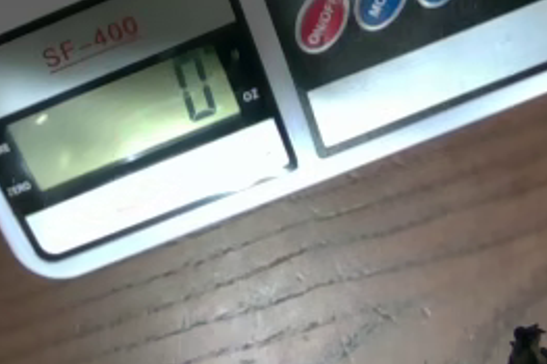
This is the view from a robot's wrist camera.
Drawing a vertical divider line midway between the red button @ column 327, row 11 and the display, which side of it is the red button @ column 327, row 11 on, right or left?
=> right
After exchanging the two side halves of this picture, would the left half contain the display?
=> no
Trimming the picture strip by strip from its top, does the red button @ column 327, row 11 survive longer than the display?
=> no
